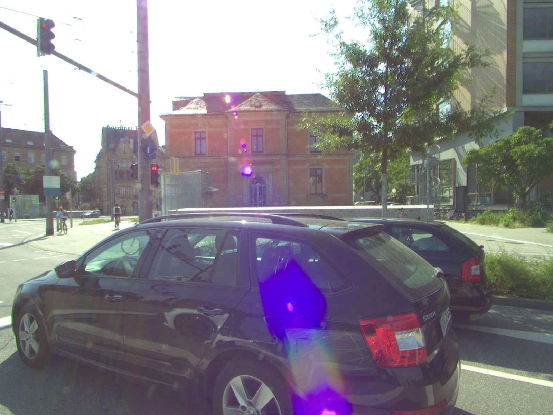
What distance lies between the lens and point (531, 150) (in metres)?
20.4

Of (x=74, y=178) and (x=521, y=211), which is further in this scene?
(x=74, y=178)

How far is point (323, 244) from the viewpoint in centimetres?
206

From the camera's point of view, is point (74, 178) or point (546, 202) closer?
point (546, 202)

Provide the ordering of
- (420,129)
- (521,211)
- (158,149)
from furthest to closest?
(521,211) → (158,149) → (420,129)

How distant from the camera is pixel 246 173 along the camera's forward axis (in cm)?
3535

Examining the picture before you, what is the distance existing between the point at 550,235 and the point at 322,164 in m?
22.2

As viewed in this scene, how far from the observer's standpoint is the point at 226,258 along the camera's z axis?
3466 mm

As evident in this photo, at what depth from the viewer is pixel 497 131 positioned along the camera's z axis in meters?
6.26

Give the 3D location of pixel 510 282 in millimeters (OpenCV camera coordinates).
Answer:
(4111, 1262, 6123)

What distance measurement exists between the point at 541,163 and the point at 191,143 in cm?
2945

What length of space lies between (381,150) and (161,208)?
2303cm

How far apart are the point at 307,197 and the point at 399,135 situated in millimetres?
29350

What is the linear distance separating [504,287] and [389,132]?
3682 millimetres

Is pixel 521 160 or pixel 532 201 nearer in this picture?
pixel 521 160

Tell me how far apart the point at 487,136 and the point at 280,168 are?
1159 inches

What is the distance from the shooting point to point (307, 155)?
36.0 metres

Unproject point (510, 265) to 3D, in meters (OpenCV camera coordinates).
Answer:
(4.19, 1.00, 6.24)

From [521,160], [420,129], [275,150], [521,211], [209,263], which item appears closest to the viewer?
[209,263]

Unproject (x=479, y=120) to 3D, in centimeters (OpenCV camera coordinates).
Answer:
(384, -157, 663)

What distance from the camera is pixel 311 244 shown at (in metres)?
2.14

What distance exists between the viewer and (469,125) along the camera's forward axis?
21.5ft

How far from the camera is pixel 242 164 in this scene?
115ft
